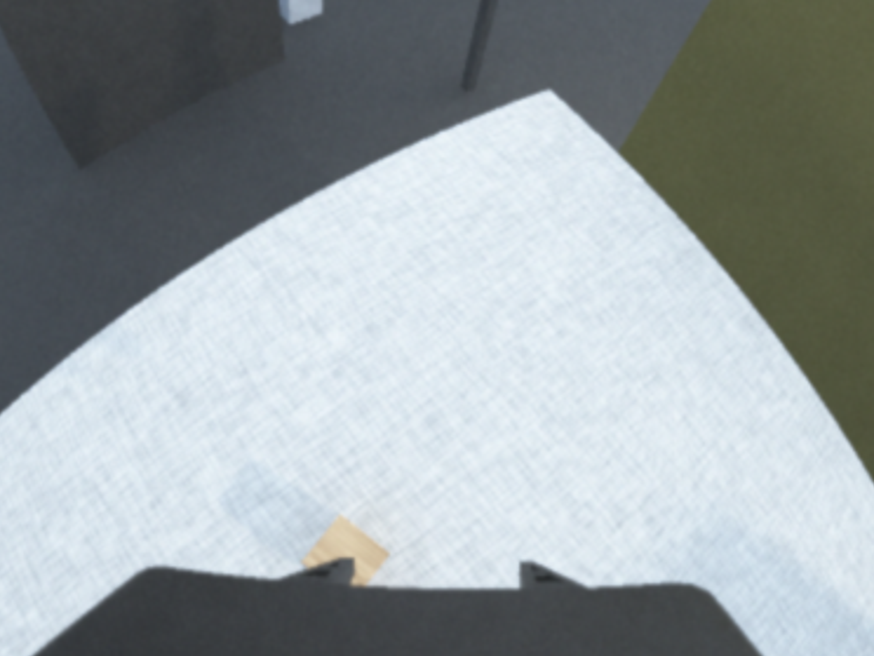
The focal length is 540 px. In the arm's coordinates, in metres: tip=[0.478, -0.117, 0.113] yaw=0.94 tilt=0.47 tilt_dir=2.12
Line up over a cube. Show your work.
Cube: at (348, 544)
Going straight down, the gripper lands at: (415, 562)
Error right in the image ~ -0.030 m
Error up in the image ~ 0.008 m
Image right, in the arm's axes = (cos(yaw), sin(yaw)) = (cos(0.94), sin(0.94)) = (0.590, 0.808)
Image up, in the arm's axes = (-sin(yaw), cos(yaw)) = (-0.808, 0.590)
Move = error right * image right + error up * image up = -0.030 * (0.590, 0.808) + 0.008 * (-0.808, 0.590) = (-0.024, -0.020) m
Goal = tip + move = (0.478, -0.117) + (-0.024, -0.020) = (0.454, -0.137) m
Length of the move = sqrt((-0.024)**2 + (-0.020)**2) = 0.031 m
Lined up before moving (within 0.02 m)? 0.031 >= 0.02, so no
